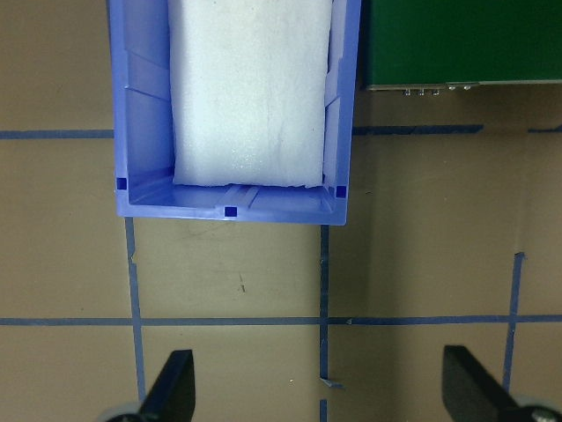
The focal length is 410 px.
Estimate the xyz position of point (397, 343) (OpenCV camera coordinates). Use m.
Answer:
(0.152, 0.172, 0.528)

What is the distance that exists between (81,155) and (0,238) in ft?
0.50

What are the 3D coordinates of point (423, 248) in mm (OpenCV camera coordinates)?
(176, 46, 504)

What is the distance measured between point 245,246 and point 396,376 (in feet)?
0.87

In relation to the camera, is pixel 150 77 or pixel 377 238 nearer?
pixel 150 77

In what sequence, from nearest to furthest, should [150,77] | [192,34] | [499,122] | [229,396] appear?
1. [150,77]
2. [192,34]
3. [499,122]
4. [229,396]

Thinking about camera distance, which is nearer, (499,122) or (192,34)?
(192,34)

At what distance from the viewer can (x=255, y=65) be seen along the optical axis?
432 mm

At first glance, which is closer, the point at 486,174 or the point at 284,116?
the point at 284,116

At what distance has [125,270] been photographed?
1.694 ft

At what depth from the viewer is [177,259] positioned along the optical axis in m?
0.51

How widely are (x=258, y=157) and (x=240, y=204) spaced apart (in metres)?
0.10

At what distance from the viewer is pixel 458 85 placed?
1.316 ft

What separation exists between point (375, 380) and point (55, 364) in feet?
1.40

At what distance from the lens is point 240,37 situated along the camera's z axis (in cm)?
42.8

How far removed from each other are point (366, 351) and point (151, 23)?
0.46 m

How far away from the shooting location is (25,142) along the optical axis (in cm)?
48.9

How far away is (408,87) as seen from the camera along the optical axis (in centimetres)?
40.5

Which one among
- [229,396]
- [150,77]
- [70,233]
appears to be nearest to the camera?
[150,77]

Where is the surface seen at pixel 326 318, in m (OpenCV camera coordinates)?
(0.058, 0.138, 0.523)

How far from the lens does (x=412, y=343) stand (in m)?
0.53

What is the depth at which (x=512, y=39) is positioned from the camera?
15.27 inches

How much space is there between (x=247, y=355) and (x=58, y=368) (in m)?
0.25
